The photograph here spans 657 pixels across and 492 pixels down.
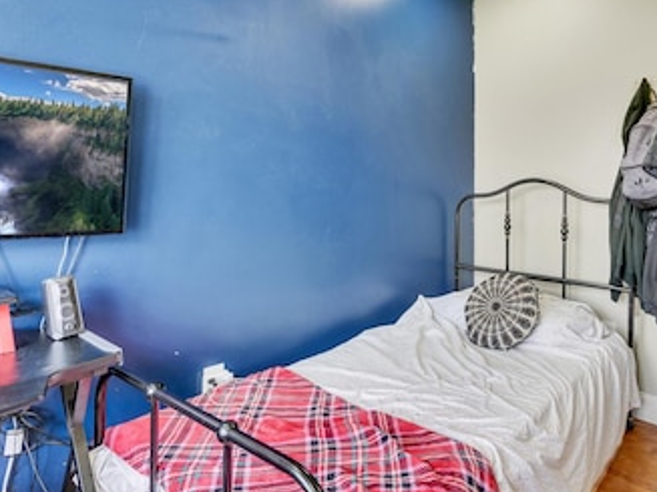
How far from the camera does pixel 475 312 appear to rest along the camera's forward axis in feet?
8.42

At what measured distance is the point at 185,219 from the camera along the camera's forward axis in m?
2.20

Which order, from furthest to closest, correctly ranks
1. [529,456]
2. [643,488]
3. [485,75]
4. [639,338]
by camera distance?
[485,75] → [639,338] → [643,488] → [529,456]

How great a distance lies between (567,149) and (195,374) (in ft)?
7.19

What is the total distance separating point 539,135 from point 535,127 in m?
0.06

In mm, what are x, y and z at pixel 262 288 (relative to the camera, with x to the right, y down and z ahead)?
(-269, 171, 2440)

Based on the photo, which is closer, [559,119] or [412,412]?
[412,412]

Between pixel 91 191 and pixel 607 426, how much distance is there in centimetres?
221

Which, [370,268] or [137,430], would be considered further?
[370,268]

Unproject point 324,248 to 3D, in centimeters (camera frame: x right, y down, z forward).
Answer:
(0, -1, 263)

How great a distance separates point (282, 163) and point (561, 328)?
1.53 metres

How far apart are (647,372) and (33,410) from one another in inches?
105

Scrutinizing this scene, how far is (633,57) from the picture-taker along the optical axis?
7.73 ft

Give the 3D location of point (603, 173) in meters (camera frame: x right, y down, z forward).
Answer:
(1.50, -0.39, 2.56)

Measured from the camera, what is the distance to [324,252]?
103 inches

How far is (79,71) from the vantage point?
1.79 m

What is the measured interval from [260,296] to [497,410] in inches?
44.6

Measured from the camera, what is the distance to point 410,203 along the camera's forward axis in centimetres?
296

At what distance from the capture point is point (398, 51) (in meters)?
2.77

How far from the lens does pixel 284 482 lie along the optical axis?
148 cm

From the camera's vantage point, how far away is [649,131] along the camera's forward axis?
7.16 feet

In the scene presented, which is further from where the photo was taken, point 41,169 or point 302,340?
point 302,340

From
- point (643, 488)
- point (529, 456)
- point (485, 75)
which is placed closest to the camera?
point (529, 456)
